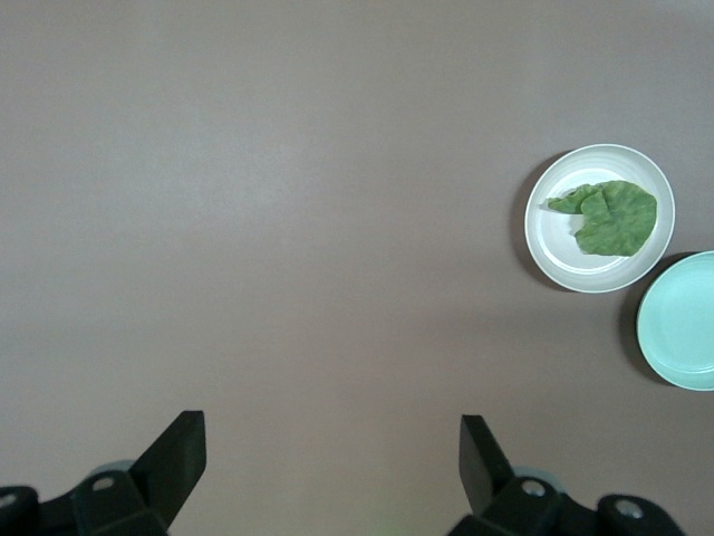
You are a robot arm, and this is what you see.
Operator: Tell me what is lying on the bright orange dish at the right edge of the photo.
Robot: The dish at the right edge is mint green, not orange, and nothing can be seen lying on it.
Operator: How far is the lettuce at (609,214) from me, looking through this camera?
Robot: About 57.6 centimetres.
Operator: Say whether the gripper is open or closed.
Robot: Open
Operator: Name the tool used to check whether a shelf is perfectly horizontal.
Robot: A spirit level
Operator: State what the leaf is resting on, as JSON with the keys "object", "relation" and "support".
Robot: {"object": "leaf", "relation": "on", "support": "white plate"}
Operator: Would you say the beige plate at (555,248) sits under 29 centimetres away from the camera?
Robot: Nope.
Operator: What's the camera depth reading for the mint-green plate at (683,325)?
Robot: About 60.6 centimetres.
